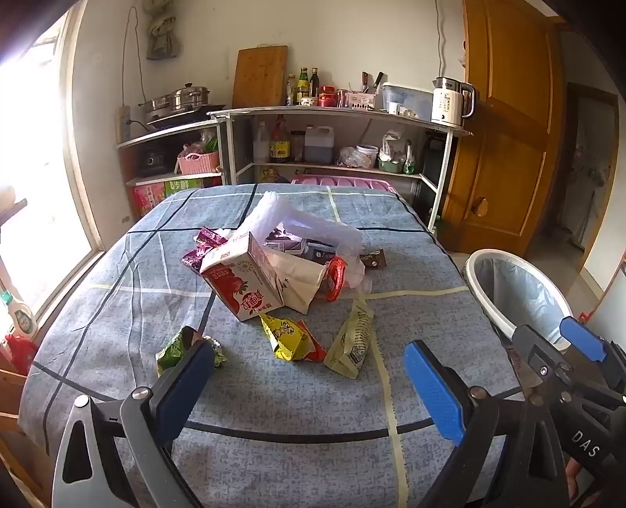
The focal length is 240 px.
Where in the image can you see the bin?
(475,274)

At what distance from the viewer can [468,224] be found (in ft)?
3.80

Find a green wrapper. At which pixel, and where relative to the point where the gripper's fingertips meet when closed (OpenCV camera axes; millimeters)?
(174, 348), offset (-102, 22, 24)

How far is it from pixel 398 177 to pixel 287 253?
4.115ft

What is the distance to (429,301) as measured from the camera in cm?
25.6

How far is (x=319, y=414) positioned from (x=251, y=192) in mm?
465

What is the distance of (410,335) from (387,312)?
1.40 inches

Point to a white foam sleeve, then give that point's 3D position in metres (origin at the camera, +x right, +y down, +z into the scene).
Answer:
[282,219], at (-0.030, -0.059, 0.255)

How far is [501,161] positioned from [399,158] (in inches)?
24.10

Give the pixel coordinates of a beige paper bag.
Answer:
(301, 278)

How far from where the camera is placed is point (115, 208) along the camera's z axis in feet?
3.31

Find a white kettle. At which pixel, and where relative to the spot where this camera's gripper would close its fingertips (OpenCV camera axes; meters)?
(450, 102), offset (0.583, -0.748, 0.549)

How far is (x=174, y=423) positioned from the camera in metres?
0.06

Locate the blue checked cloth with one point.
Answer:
(117, 313)

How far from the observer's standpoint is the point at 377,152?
3.882 feet

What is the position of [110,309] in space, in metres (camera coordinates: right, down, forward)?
(-0.251, 0.045, 0.222)

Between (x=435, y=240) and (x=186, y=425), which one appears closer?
(x=186, y=425)

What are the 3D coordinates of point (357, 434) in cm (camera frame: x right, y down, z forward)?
(3.4, 11.6, 14.3)

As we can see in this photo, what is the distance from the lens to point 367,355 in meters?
0.20

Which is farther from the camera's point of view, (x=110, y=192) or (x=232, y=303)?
(x=110, y=192)

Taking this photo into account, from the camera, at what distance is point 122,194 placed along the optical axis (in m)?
1.04

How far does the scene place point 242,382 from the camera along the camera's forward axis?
0.574 ft

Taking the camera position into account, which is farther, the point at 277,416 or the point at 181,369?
the point at 277,416
